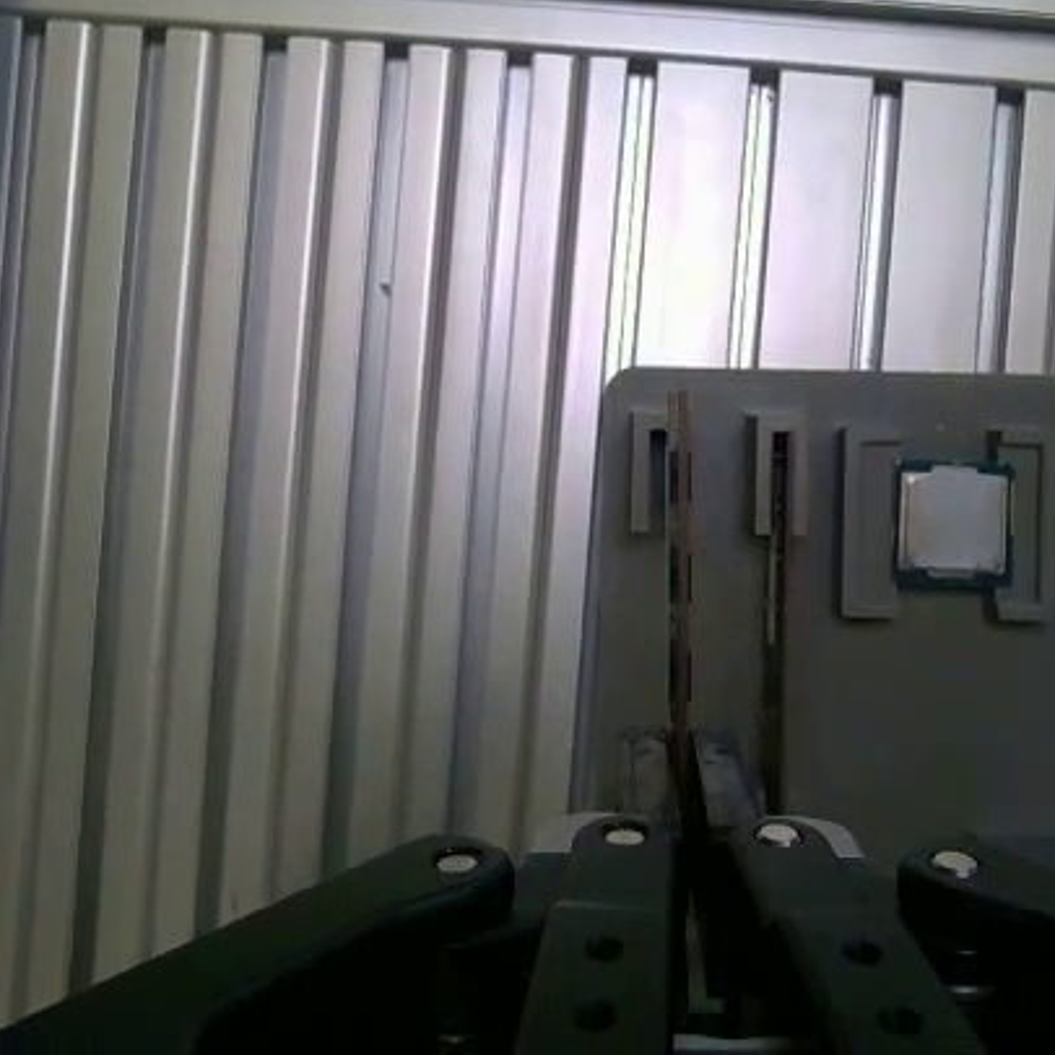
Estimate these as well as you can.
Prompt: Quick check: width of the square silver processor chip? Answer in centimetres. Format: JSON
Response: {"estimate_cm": 3.4}

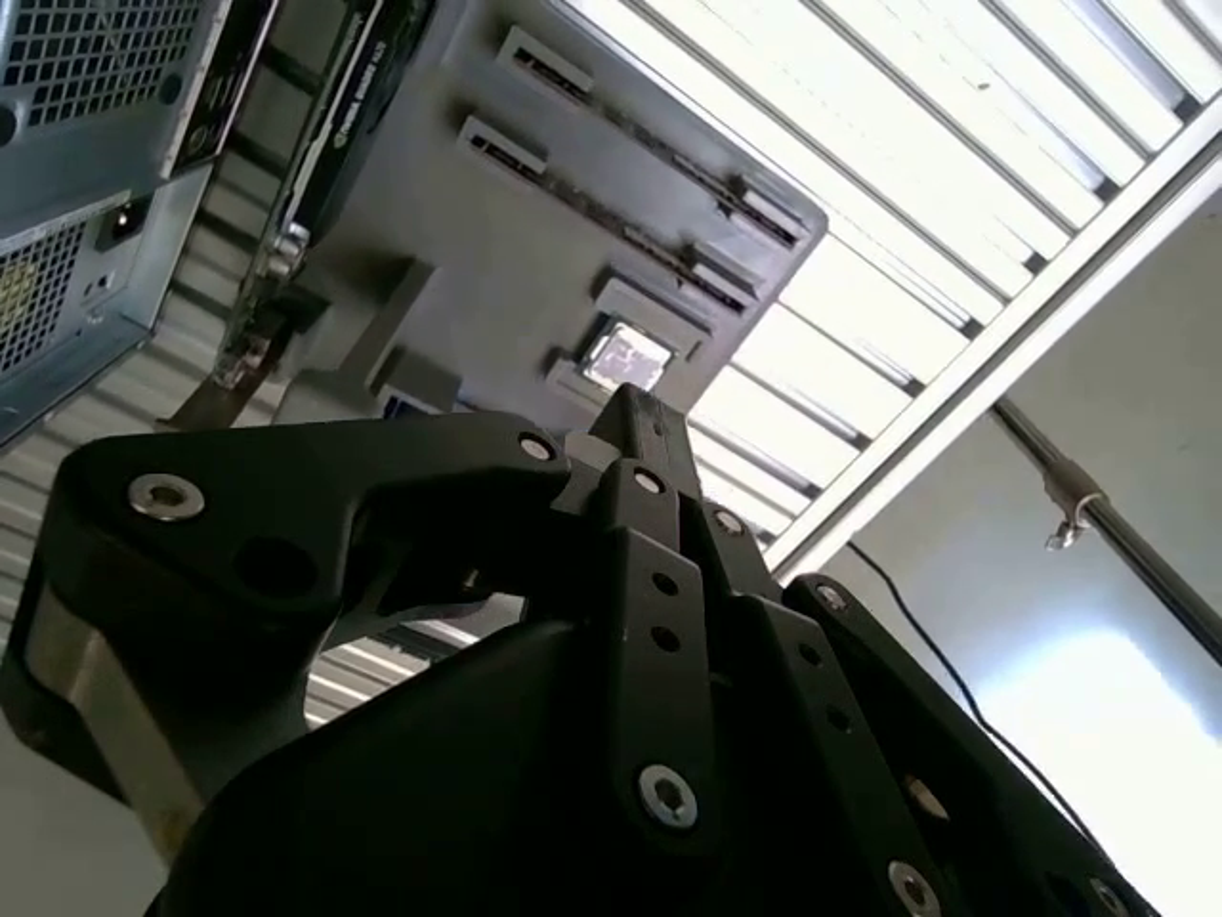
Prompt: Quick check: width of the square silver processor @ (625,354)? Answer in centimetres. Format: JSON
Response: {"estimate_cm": 3.6}

